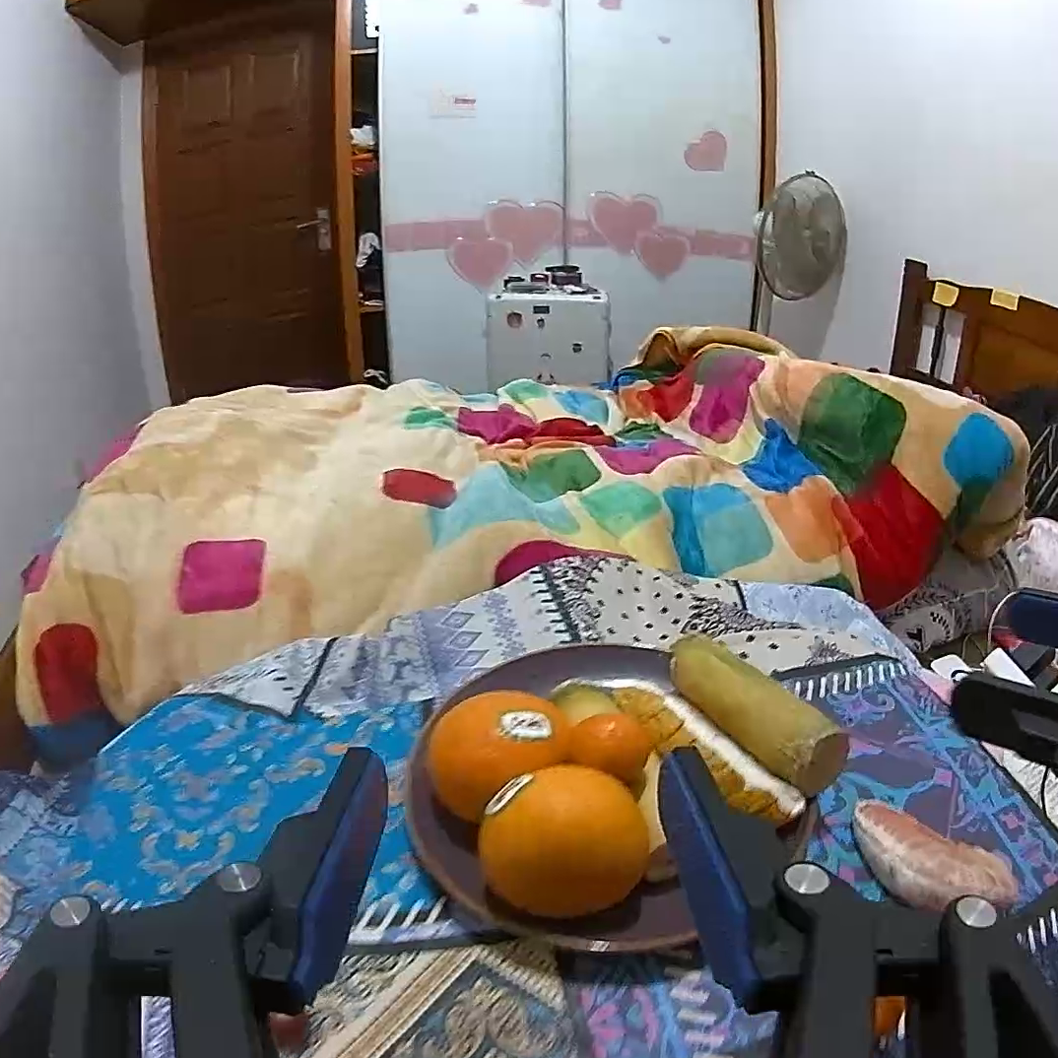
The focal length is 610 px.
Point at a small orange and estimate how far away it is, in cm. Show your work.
Pixel: (493, 738)
Opposite edges: (433, 787), (550, 703)
Size in the image = sqrt((550 - 433)**2 + (787 - 703)**2) = 144 px
True size ~ 6.2 cm
Distance = focal length * true size / size in the image = 610 * 6.2 / 144 = 26.3 cm
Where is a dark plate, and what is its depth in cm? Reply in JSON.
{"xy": [651, 920], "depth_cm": 21.5}
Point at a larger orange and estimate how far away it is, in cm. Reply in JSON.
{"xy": [563, 840], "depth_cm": 19.5}
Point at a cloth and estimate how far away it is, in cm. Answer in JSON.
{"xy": [252, 520], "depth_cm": 57.6}
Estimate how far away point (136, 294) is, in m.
1.950
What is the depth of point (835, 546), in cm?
59.3
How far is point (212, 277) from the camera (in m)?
2.028
